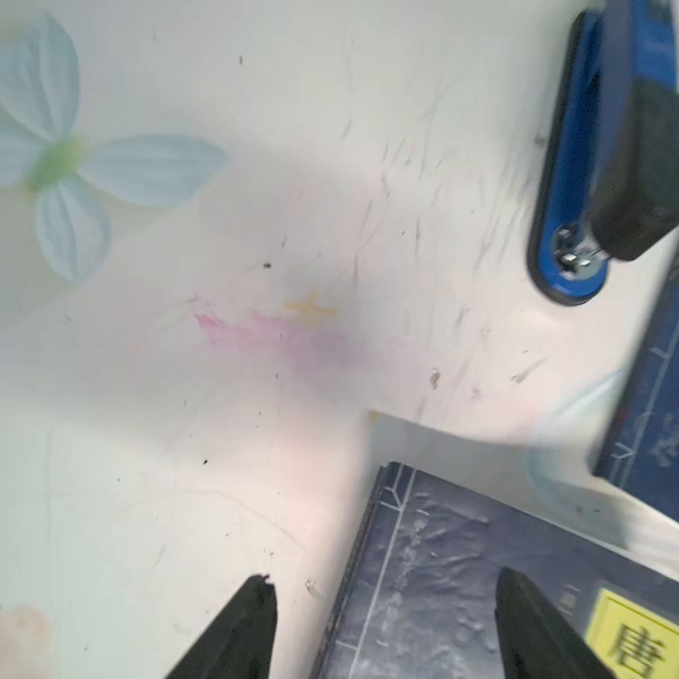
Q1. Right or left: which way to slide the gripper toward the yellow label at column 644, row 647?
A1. right

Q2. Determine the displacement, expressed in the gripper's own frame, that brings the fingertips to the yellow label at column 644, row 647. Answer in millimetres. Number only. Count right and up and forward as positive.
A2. (90, -54, 14)

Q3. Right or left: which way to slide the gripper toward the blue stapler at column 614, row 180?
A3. right

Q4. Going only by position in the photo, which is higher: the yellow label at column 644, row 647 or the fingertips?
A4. the fingertips

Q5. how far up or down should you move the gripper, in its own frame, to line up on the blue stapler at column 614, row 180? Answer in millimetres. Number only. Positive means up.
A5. 80

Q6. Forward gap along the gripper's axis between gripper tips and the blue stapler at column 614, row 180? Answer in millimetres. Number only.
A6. 103

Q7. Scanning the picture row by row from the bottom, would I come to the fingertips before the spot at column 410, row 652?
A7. no

